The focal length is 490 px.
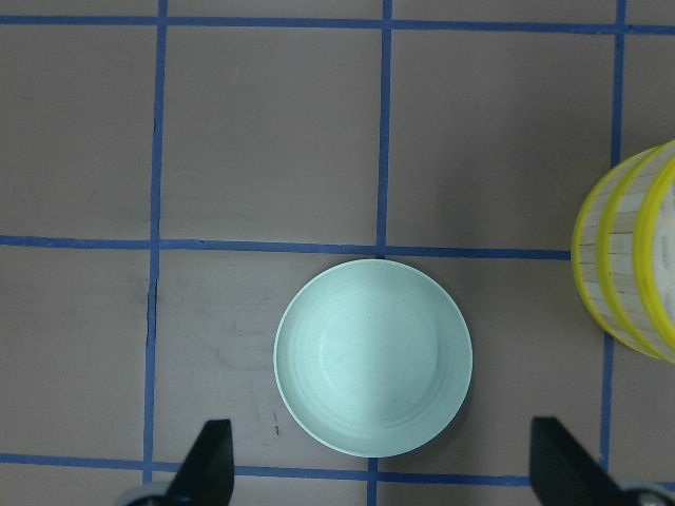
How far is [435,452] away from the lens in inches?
20.36

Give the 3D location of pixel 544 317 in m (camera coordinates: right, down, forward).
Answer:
(0.213, 0.069, 0.514)

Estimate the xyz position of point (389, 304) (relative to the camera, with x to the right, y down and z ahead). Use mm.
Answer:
(50, 55, 515)

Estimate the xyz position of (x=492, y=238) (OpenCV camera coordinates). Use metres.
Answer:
(0.158, -0.014, 0.515)

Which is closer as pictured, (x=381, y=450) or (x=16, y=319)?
(x=381, y=450)

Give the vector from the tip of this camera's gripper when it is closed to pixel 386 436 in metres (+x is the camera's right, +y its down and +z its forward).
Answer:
(0.034, 0.133, 0.345)

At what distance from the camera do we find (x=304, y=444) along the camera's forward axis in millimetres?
521

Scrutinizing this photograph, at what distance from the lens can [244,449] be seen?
1.717 ft

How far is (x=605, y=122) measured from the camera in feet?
1.680

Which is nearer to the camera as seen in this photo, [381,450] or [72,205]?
[381,450]

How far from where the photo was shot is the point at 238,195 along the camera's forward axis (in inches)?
20.64

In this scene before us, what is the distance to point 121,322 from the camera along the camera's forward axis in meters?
0.527

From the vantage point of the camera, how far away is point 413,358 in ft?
1.689

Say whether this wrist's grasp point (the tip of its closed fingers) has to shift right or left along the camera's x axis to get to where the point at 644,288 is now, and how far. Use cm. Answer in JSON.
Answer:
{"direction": "right", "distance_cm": 23.0}

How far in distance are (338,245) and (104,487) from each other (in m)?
0.366

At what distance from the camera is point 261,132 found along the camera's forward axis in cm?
52.4

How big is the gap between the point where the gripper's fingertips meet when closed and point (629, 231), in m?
0.340

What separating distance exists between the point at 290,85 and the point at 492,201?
0.248 metres

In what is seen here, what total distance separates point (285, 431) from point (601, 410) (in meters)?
0.335

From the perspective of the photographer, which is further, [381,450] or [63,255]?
[63,255]

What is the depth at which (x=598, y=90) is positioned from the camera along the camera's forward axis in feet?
1.681

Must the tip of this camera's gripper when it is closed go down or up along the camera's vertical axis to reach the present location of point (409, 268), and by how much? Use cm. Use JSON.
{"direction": "up", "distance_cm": 4.2}

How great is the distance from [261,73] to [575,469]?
495 mm

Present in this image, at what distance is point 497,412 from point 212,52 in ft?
1.610

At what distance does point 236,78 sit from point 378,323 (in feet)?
0.993
